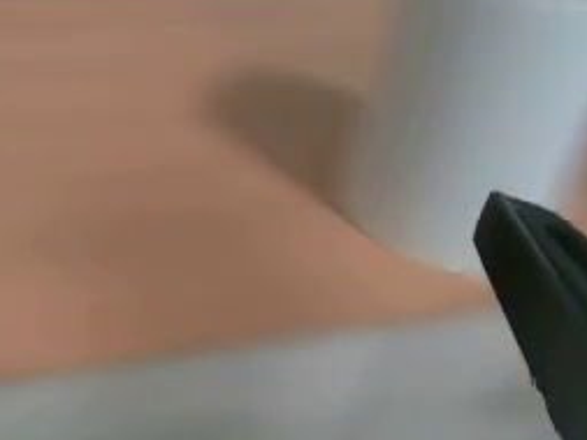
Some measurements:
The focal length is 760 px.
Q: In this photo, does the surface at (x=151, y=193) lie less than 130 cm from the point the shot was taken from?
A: Yep.
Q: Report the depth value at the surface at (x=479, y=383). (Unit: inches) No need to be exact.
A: Approximately 26 in.
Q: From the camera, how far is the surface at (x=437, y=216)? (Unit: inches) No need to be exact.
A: Approximately 21 in.
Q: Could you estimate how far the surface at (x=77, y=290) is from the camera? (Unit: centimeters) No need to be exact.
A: Approximately 46 cm.
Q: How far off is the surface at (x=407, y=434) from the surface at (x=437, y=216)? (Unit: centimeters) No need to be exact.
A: Approximately 24 cm.
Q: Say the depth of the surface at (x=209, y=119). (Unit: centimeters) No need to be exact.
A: Approximately 67 cm.
